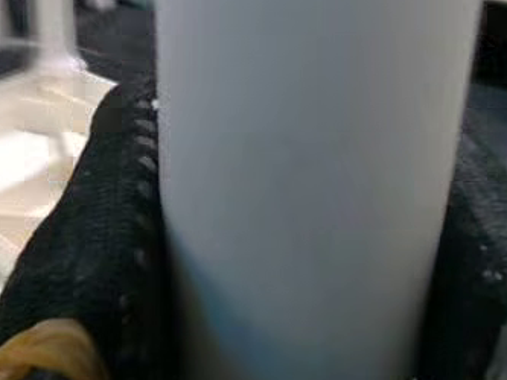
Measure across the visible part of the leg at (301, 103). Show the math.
Real span ≈ 3.0 cm
Endpoints: (159, 103), (463, 103)
Span in the image = 463 - 159 = 304 px
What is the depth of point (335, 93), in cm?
5.4
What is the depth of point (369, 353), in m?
0.06
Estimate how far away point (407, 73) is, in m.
0.06
